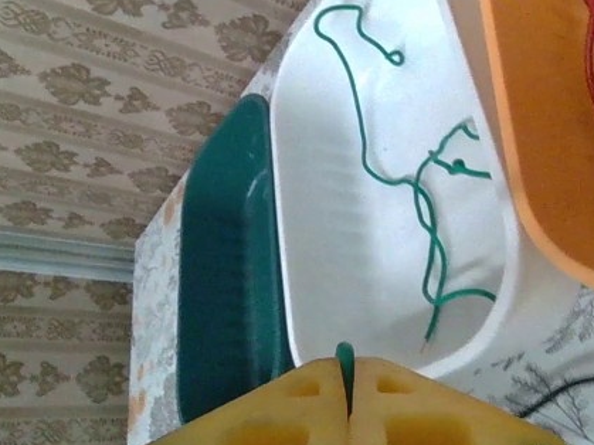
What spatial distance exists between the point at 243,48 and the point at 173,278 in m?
0.29

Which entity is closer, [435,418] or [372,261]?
[435,418]

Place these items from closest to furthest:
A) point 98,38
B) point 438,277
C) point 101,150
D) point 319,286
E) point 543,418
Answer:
point 543,418 → point 438,277 → point 319,286 → point 98,38 → point 101,150

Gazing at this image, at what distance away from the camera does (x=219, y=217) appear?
0.52 metres

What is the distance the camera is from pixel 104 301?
0.91 metres

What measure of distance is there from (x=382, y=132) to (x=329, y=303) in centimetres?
12.4

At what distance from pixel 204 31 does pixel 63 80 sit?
165 millimetres

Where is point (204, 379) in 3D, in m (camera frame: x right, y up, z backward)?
(-0.072, -0.123, -0.454)

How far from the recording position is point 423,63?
34.7 cm

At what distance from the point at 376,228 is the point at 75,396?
63.1cm

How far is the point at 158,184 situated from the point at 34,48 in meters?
0.27

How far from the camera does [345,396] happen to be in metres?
0.08

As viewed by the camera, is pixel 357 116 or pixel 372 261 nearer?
pixel 372 261

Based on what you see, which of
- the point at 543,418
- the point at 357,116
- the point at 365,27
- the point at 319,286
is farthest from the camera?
the point at 357,116

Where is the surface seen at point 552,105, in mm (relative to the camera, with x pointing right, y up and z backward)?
(104, 48, -215)

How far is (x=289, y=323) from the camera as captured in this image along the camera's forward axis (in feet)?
1.04

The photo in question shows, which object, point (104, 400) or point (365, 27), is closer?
point (365, 27)

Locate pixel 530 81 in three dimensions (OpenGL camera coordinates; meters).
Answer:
(0.095, 0.057, -0.214)

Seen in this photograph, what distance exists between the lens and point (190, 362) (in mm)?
456

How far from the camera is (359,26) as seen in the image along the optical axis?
35.1cm

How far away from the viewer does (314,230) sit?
35.3 centimetres

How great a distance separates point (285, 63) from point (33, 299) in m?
0.64

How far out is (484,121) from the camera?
21.3cm
